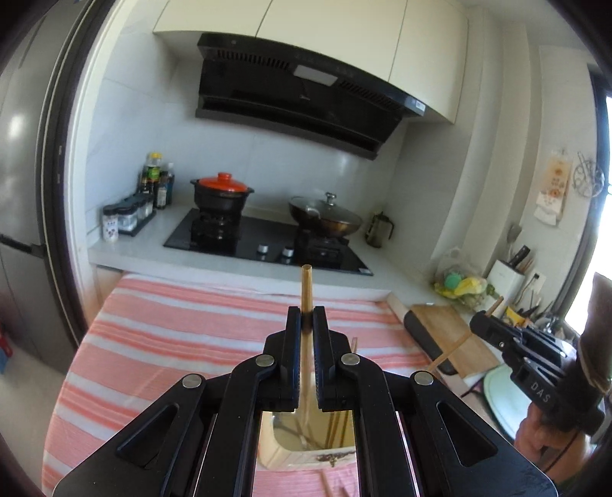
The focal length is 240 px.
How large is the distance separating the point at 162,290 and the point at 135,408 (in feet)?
1.13

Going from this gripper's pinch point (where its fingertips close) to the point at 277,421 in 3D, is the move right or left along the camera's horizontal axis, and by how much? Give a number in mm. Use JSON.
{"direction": "left", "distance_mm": 44}

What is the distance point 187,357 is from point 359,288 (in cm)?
55.6

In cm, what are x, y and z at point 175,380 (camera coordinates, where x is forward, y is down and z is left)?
(33.9, 23.1, 23.3)

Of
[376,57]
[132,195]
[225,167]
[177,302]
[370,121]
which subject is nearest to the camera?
[177,302]

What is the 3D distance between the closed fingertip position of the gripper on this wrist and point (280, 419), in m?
0.33

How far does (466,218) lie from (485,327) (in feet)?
3.04

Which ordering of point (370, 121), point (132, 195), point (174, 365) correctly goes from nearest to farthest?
point (174, 365), point (132, 195), point (370, 121)

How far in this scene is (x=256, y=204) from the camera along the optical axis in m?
1.14

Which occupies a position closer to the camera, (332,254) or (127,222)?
(127,222)

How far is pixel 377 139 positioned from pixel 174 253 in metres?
0.97

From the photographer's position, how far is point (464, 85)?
67.6cm

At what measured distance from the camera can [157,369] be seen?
0.34 meters

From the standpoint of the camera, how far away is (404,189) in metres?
1.11

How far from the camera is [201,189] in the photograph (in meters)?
0.75

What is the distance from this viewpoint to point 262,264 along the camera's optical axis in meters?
0.72

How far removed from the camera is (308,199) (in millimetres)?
949

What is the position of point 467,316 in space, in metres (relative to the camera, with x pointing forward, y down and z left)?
(0.734, 0.247, -0.636)

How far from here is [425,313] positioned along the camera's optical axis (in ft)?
2.17

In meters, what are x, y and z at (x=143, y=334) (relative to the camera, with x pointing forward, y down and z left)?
(0.396, 0.173, 0.342)

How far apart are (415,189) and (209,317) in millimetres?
1034

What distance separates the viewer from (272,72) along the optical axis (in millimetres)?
705

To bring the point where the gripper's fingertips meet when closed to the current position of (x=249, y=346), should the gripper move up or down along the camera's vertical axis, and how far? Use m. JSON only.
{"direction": "down", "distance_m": 0.169}

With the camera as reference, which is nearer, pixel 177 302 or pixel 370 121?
pixel 177 302

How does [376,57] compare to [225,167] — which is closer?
[376,57]

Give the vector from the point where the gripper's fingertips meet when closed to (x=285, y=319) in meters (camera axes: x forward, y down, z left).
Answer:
(0.473, 0.139, 0.049)

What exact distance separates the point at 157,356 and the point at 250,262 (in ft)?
1.36
